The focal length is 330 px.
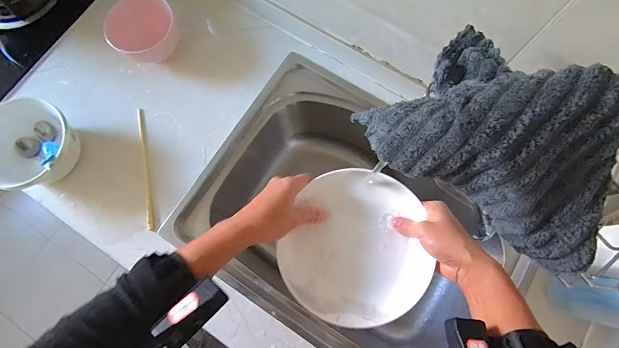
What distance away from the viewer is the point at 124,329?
31.2 centimetres

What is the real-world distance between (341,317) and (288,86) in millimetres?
433

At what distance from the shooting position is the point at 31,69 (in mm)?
664

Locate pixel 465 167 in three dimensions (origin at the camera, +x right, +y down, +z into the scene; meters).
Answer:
(0.125, -0.006, 0.263)

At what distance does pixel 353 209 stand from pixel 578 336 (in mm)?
425

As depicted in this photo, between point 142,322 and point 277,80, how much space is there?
18.17 inches

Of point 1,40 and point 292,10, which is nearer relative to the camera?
point 292,10

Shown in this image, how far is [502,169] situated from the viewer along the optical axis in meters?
0.24

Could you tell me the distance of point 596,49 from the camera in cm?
35.4

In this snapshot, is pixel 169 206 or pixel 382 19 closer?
pixel 382 19

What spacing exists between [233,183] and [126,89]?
27.5 centimetres

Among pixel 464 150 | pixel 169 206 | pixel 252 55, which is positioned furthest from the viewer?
pixel 252 55

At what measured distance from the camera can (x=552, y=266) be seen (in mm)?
274

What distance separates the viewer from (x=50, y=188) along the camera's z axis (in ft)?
1.92

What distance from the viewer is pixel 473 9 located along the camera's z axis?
0.39 m

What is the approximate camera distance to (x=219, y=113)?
626 mm

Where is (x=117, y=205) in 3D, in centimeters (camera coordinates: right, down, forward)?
(-34.4, 5.6, 58.8)

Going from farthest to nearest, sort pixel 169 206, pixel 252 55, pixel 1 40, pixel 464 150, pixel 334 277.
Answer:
pixel 1 40
pixel 252 55
pixel 169 206
pixel 334 277
pixel 464 150

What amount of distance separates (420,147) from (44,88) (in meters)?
0.73

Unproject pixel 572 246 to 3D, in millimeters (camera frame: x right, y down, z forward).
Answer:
(203, 56, 252)

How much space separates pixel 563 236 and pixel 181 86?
63.5cm

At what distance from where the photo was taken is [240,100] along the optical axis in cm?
63.5
